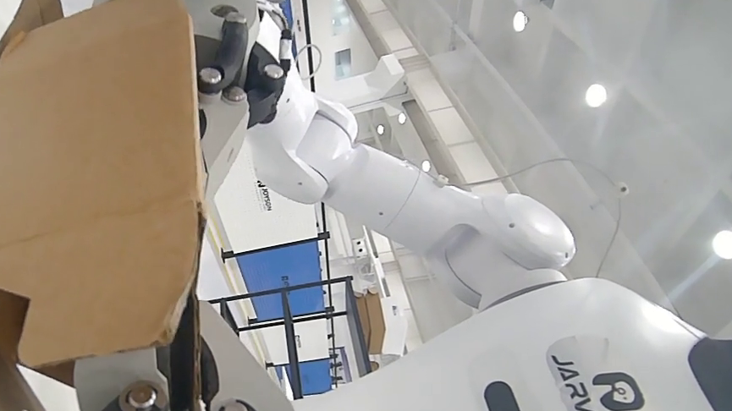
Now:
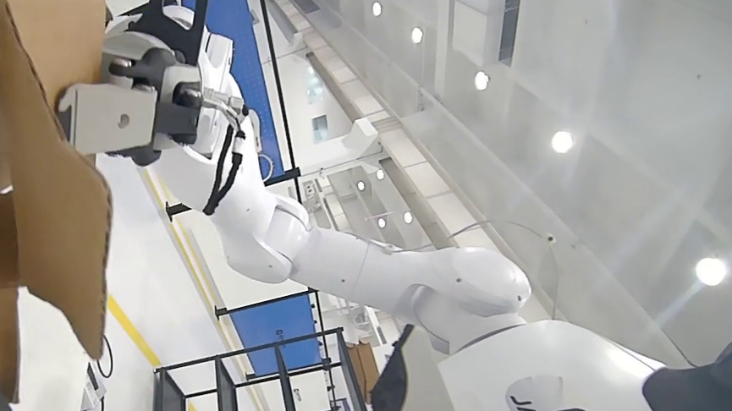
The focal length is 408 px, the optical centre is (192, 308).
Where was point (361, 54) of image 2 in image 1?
out of view
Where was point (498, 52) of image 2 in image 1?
out of view
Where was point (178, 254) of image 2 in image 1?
hidden
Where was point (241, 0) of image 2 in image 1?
out of view
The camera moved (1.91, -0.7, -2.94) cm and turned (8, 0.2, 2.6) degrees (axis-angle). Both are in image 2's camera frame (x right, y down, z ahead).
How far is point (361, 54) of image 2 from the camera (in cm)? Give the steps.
In image 1: out of view, so can't triangulate
Depth by eye ≈ 577.0 cm
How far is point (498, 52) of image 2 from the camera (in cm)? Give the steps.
In image 1: out of view, so can't triangulate
Depth by eye ≈ 389.5 cm
